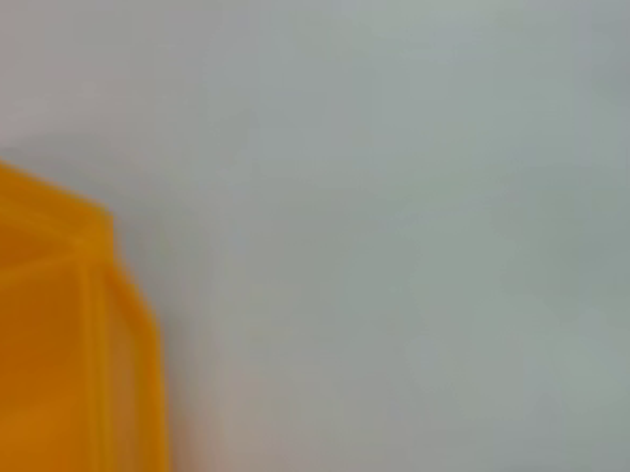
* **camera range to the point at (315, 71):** 43.3 cm.
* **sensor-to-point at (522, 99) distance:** 40.2 cm.
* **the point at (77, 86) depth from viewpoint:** 46.1 cm.
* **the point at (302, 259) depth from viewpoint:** 39.1 cm.
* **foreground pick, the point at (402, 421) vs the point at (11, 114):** The point at (402, 421).
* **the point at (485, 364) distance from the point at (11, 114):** 20.3 cm.
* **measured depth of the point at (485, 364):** 35.3 cm.
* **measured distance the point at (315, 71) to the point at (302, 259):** 7.5 cm.
